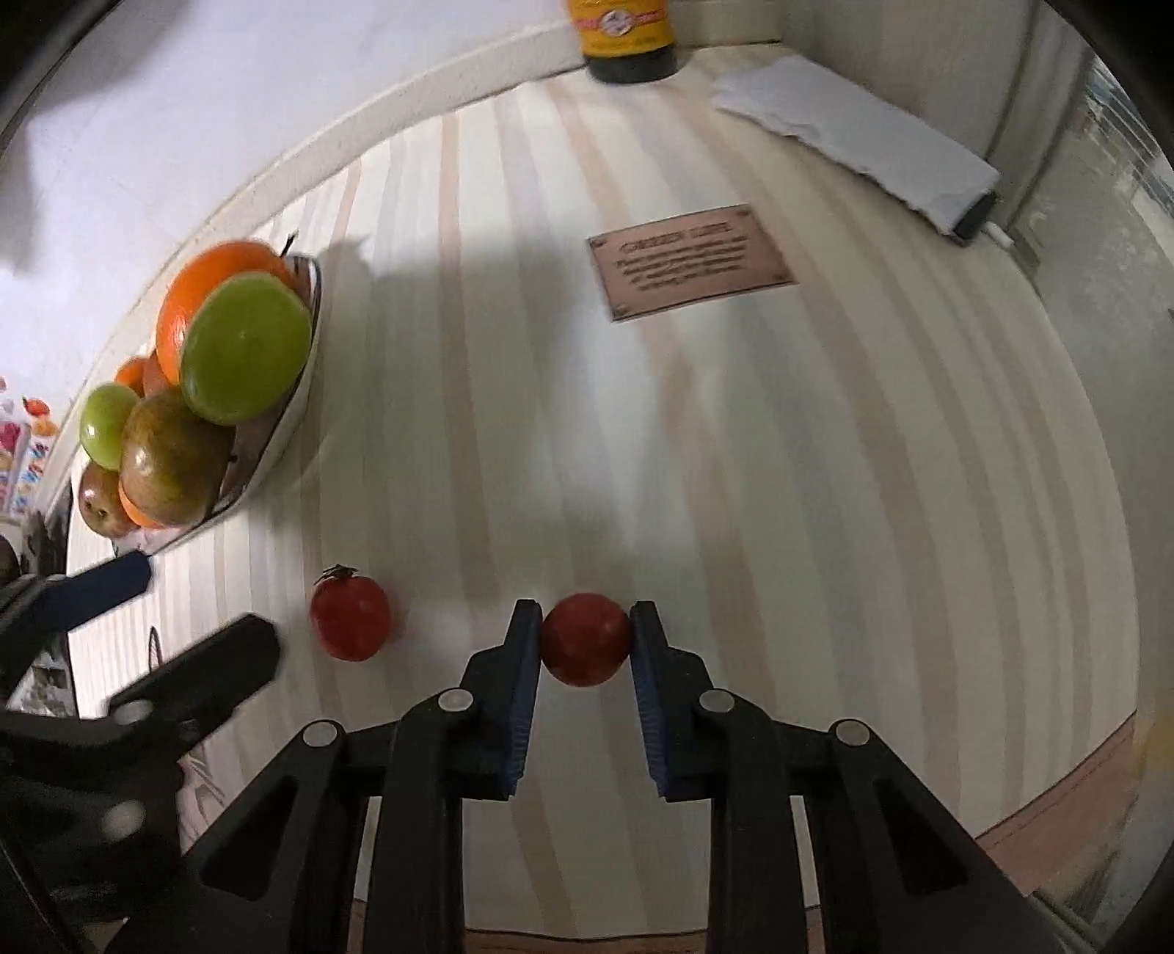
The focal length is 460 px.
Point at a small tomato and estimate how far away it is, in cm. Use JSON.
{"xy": [587, 638], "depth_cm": 10.8}
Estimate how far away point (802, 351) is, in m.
0.135
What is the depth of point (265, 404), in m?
0.135
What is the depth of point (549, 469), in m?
0.146
